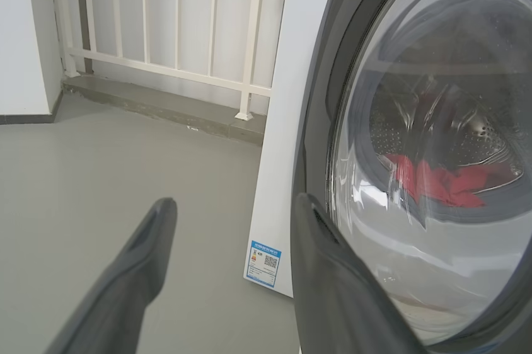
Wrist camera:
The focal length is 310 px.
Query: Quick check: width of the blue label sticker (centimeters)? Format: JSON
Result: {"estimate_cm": 6}
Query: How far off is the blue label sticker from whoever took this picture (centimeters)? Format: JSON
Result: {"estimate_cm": 61}
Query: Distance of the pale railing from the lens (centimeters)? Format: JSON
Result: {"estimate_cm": 115}
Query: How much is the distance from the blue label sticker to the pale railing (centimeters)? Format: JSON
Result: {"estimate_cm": 96}
